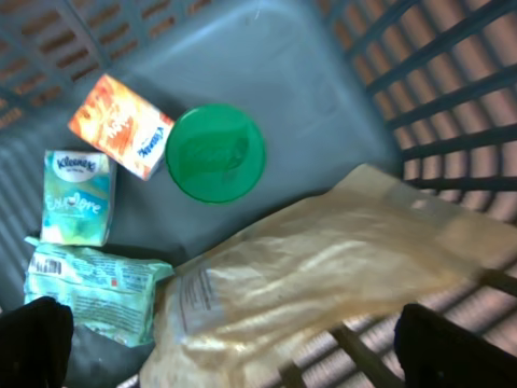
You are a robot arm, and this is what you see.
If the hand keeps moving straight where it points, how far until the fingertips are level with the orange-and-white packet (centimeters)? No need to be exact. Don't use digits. twenty-one centimetres
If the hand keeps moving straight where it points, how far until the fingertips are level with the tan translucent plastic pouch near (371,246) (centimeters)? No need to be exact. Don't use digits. eleven centimetres
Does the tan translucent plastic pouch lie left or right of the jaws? right
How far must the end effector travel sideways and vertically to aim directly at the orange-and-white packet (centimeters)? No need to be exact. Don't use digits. left by nine centimetres, up by zero centimetres
